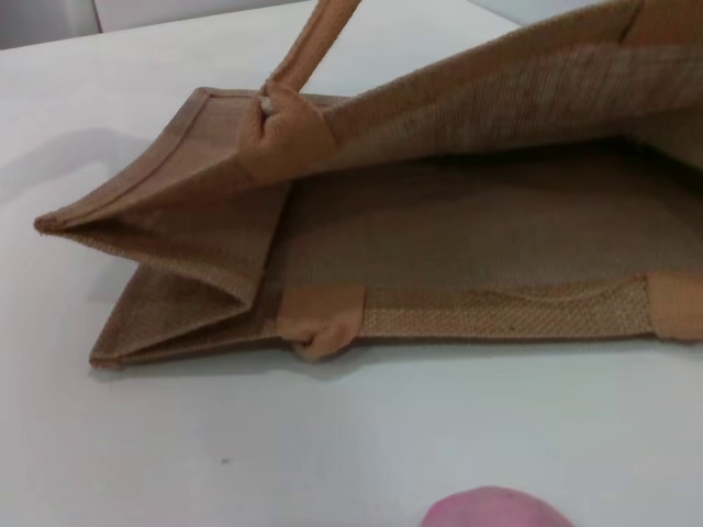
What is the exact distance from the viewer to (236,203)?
314 mm

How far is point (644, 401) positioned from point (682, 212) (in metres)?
0.126

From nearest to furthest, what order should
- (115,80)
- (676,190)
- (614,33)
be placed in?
(614,33) < (676,190) < (115,80)

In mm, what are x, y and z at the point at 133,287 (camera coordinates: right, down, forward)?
(-106, 10, 315)

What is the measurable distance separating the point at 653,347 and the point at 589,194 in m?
0.105

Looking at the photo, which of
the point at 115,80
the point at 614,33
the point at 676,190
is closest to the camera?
the point at 614,33

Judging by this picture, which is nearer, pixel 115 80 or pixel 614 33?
pixel 614 33

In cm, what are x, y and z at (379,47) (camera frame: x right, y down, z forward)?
(1.9, -20.6, 63.3)

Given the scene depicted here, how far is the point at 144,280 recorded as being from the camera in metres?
0.317

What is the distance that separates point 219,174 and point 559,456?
165 mm

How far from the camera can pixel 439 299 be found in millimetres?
289

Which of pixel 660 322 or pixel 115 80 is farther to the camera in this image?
pixel 115 80

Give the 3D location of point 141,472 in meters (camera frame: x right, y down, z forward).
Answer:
(-0.077, 0.073, 0.237)

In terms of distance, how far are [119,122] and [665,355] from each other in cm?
41.6

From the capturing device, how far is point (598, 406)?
9.84 inches

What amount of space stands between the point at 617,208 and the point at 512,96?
0.299 ft

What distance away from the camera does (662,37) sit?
261 millimetres

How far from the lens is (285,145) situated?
0.845 ft

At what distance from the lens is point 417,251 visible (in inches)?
12.46

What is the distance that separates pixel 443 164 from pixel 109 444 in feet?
0.769

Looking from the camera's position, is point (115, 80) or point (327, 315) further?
point (115, 80)

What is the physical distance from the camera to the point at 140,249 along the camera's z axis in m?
0.258

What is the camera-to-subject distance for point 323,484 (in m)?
0.228
